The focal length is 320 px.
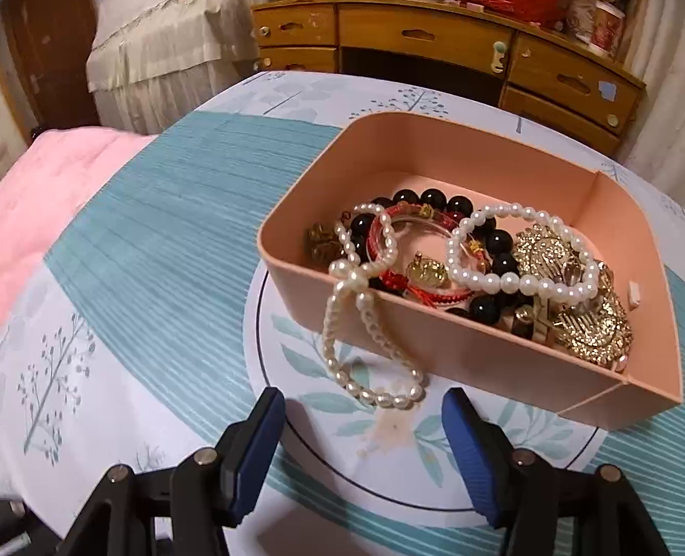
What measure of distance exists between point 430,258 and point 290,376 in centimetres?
8.8

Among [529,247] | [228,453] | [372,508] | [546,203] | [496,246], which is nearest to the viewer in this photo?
[228,453]

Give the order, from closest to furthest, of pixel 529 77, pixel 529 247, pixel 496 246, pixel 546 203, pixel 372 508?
1. pixel 372 508
2. pixel 529 247
3. pixel 496 246
4. pixel 546 203
5. pixel 529 77

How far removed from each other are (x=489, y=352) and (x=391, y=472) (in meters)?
0.06

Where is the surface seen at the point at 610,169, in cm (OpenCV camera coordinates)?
(25.9, -11.8, 21.8)

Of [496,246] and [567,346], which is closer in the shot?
[567,346]

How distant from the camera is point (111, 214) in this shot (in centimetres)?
21.1

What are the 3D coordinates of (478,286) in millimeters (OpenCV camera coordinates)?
(52, 3, 115)

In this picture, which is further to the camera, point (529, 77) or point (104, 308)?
point (529, 77)

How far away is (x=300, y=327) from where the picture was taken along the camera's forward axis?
0.465ft

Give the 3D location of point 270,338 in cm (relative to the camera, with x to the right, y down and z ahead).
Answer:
(-3.3, 2.7, 13.9)

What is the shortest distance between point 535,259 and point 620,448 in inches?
4.12

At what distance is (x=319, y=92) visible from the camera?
0.29 metres

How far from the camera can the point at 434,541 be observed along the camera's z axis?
8.4cm

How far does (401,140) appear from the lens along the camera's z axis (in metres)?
0.18

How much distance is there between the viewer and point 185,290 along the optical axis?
0.16 m

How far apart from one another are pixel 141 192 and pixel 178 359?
0.545 ft

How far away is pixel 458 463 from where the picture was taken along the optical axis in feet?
0.28

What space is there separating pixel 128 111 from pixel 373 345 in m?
1.97

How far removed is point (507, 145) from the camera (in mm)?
153

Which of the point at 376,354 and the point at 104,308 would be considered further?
the point at 104,308

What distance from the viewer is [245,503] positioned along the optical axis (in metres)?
0.06

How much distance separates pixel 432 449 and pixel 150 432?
12.5 centimetres
